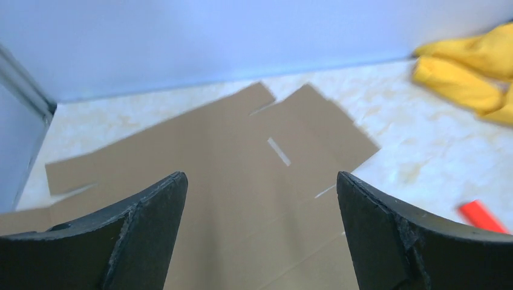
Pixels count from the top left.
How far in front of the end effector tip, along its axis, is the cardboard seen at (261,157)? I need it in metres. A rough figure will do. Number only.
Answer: 0.16
